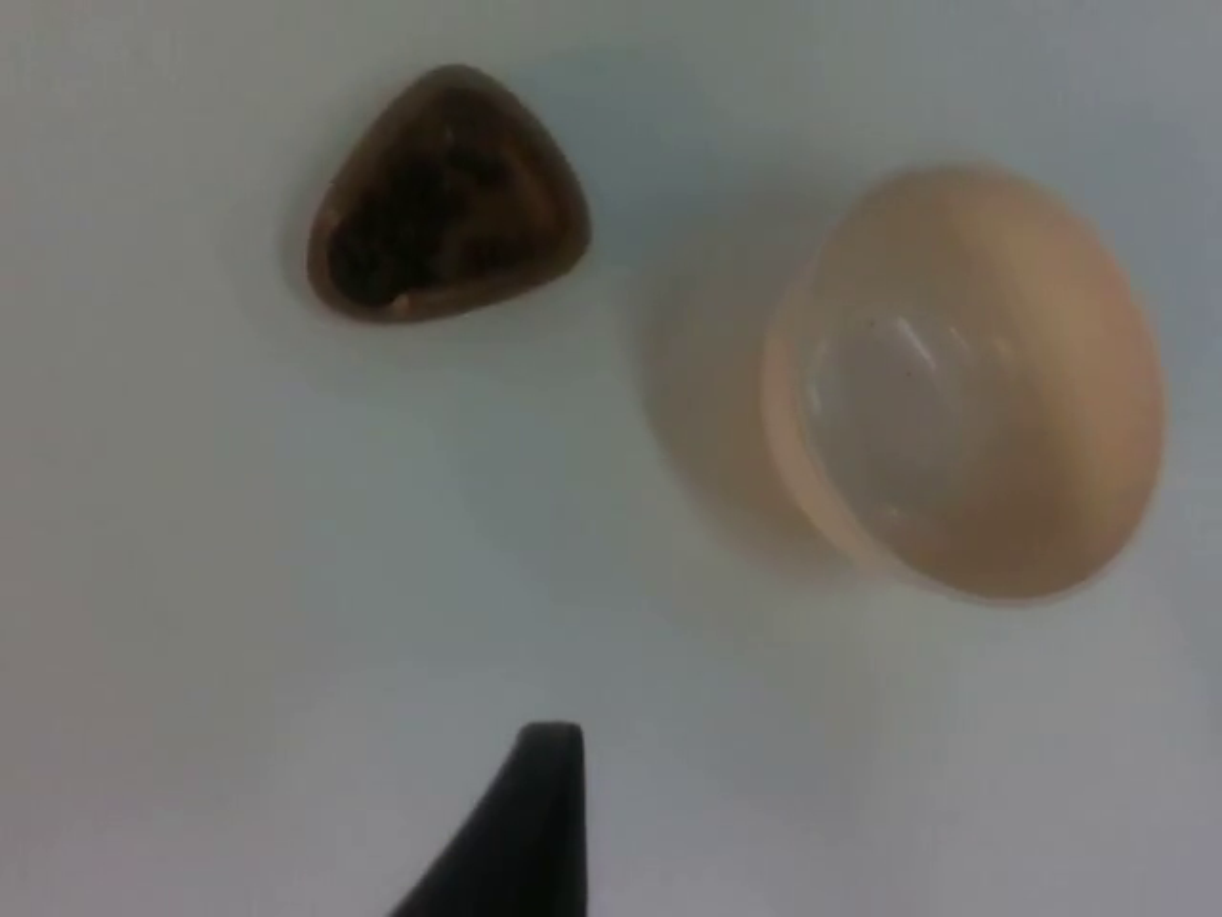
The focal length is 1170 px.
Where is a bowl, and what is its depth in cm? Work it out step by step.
Location: (814, 459)
Edge pixels: (774, 315), (1164, 445)
Apparent span = √((1164 - 774)² + (445 - 315)²) = 411 px
Actual span ≈ 13.9 cm
Distance from the camera = focal length · actual span / apparent span = 1170 · 13.9 / 411 = 39.6 cm
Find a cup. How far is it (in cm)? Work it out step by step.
Location: (449, 195)
Edge pixels: (312, 283), (551, 139)
Apparent span = √((551 - 312)² + (283 - 139)²) = 279 px
Actual span ≈ 9.0 cm
Distance from the camera = focal length · actual span / apparent span = 1170 · 9.0 / 279 = 37.7 cm
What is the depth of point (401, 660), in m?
0.364
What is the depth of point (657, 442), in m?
0.407
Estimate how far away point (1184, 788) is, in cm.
46.2
